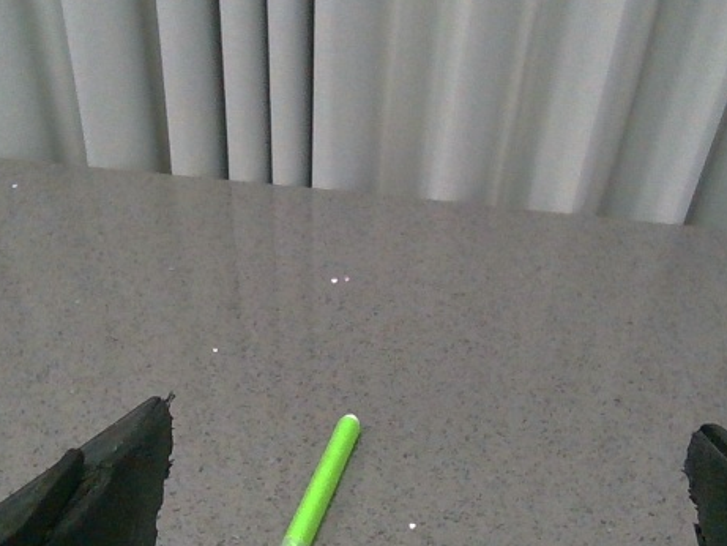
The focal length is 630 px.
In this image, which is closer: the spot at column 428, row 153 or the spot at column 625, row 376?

The spot at column 625, row 376

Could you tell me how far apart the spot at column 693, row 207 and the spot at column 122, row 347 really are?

63.5 cm

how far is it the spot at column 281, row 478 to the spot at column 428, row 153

44.4 cm

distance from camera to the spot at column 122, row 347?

47.5 cm

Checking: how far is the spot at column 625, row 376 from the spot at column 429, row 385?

15.1 cm

